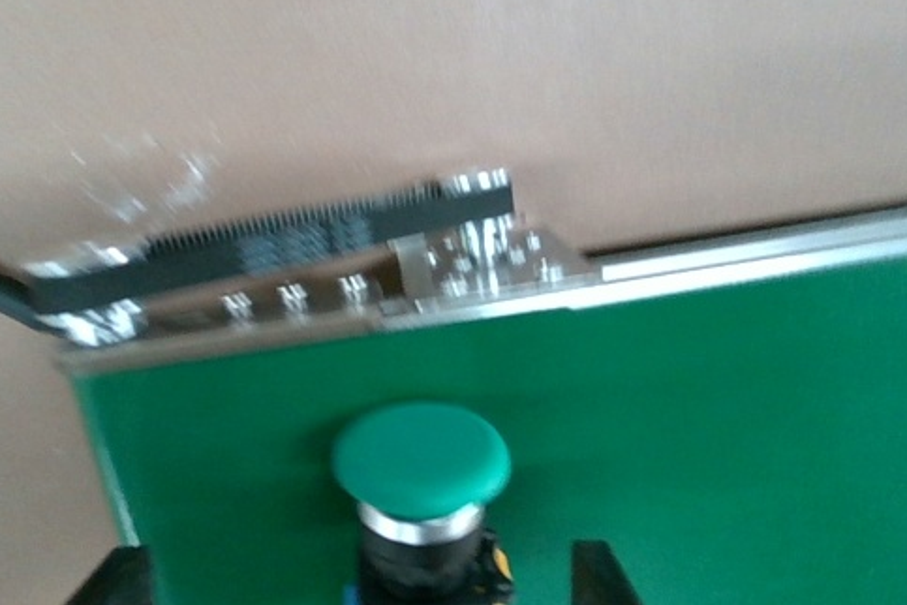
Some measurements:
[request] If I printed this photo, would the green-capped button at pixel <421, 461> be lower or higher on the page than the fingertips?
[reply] The green-capped button at pixel <421, 461> is higher in the photo.
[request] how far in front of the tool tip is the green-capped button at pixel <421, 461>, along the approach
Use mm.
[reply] 13 mm.
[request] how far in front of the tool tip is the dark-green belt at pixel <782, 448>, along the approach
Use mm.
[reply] 30 mm.
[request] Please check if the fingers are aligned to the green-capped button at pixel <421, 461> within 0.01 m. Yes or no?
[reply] no
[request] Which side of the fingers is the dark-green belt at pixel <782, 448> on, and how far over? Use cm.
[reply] Around 10.9 cm to the right.
